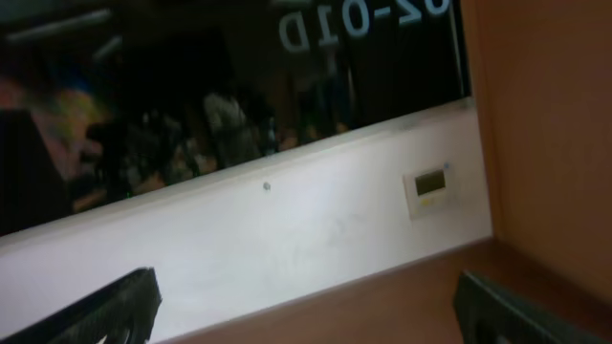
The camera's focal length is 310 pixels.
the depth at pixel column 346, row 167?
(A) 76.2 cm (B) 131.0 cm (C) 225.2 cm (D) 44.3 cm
A
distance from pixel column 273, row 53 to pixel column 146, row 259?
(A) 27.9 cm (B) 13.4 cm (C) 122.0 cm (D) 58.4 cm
D
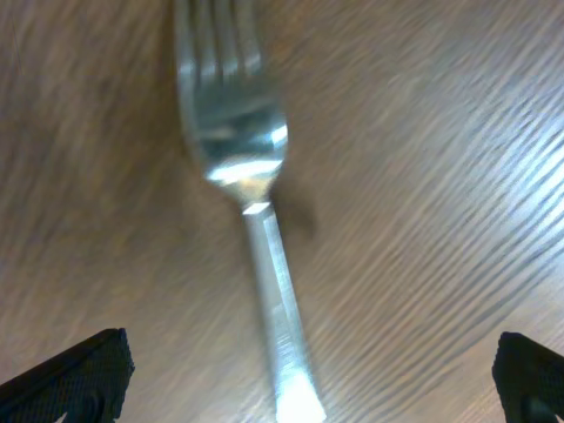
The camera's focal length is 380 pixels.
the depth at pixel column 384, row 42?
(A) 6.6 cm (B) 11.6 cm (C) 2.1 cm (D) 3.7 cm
B
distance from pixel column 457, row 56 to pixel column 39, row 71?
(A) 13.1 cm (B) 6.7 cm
A
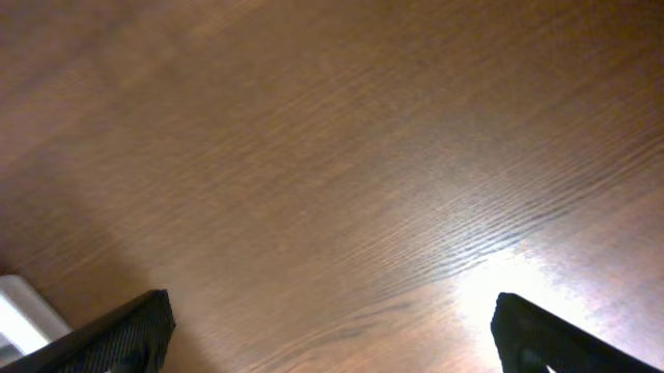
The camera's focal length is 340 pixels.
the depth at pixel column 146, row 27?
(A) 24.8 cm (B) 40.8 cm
A
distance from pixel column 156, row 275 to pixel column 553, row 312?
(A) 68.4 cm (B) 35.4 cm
B
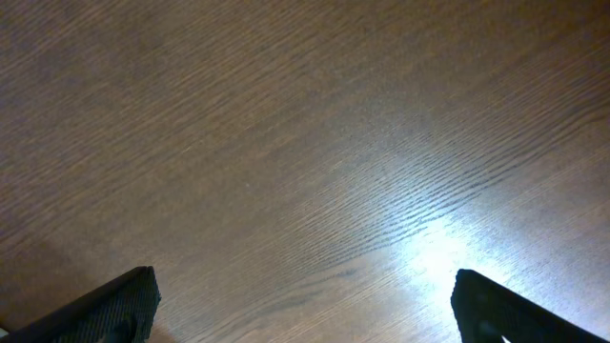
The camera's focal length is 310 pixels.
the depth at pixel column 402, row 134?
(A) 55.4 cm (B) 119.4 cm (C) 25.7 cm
C
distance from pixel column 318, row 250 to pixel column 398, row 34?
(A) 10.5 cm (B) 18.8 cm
B
